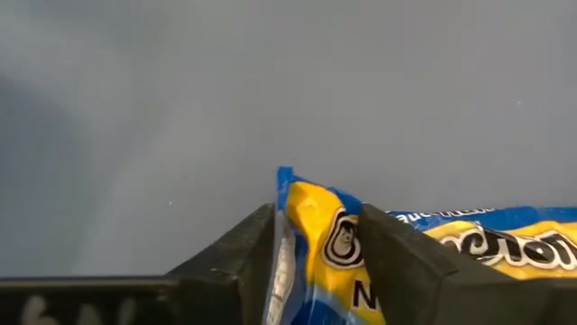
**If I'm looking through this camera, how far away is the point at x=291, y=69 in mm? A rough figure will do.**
approx. 135 millimetres

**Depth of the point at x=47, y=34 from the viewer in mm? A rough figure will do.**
approx. 137 millimetres

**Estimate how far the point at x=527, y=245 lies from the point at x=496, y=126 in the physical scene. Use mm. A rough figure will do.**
approx. 56 millimetres

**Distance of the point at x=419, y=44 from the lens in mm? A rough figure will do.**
approx. 138 millimetres

